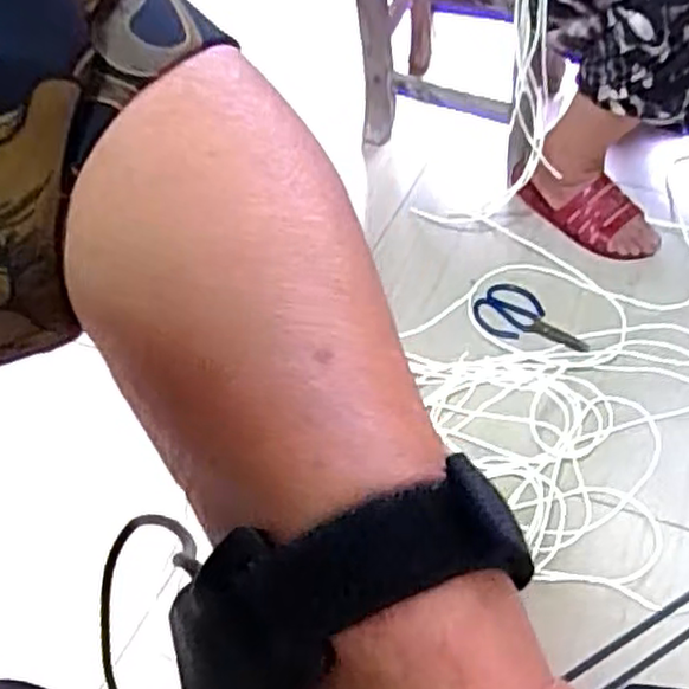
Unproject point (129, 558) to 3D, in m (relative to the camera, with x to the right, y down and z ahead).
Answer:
(-0.212, 0.221, 0.885)

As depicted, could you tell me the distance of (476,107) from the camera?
134.1 cm

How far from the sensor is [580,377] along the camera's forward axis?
43.66 inches

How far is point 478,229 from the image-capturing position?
1.32 metres

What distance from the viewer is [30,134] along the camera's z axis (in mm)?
208

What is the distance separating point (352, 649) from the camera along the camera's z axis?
0.494 ft

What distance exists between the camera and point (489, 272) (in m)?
1.28

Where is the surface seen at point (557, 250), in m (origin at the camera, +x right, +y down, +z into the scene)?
(0.328, -0.141, 1.284)

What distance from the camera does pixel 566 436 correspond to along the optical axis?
1050 mm

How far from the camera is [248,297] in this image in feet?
0.63

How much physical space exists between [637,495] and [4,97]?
0.92 metres

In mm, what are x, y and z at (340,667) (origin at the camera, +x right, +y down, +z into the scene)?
(-1, 60, 154)

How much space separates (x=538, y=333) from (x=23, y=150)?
1.03m

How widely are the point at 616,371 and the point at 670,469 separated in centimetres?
17.1

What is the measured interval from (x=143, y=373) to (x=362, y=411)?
61 mm

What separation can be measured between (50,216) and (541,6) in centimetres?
101.1

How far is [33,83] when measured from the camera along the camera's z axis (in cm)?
20.6

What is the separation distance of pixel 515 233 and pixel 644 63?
36.3cm
